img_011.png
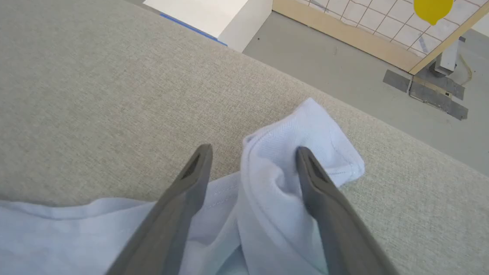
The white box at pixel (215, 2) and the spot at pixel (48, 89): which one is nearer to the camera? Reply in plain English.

Looks like the spot at pixel (48, 89).

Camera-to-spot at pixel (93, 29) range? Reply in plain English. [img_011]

Roughly 193 mm from the viewpoint.

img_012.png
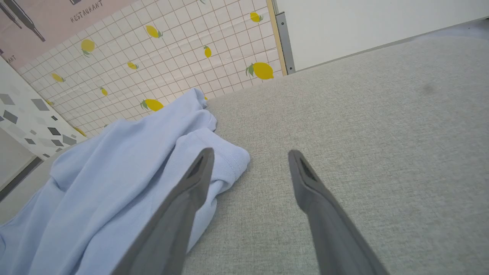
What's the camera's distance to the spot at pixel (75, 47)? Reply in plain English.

801 mm, roughly.

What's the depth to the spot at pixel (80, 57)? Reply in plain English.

Somewhere near 830 mm.

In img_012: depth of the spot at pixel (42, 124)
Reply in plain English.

About 1093 mm from the camera.

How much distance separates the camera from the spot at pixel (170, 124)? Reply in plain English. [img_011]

156 mm, roughly.

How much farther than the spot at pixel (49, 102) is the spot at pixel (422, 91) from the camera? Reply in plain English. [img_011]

Approximately 429 mm.

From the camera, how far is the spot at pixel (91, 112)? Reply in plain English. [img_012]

Depth: 1029 mm.

